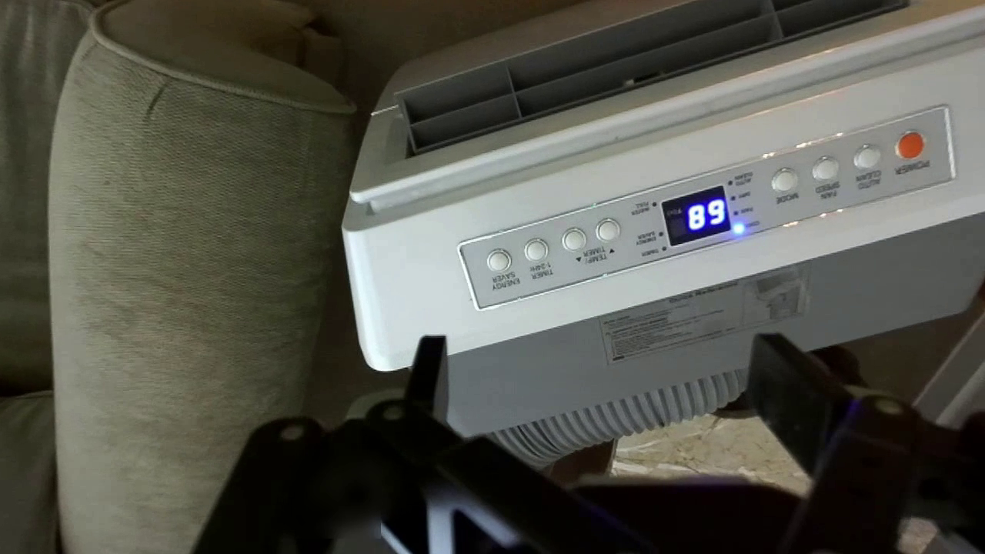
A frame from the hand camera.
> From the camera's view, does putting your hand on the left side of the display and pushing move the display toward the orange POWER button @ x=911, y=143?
yes
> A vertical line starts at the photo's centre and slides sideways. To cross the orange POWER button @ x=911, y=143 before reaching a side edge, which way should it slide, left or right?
right
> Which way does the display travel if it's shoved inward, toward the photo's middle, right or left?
left
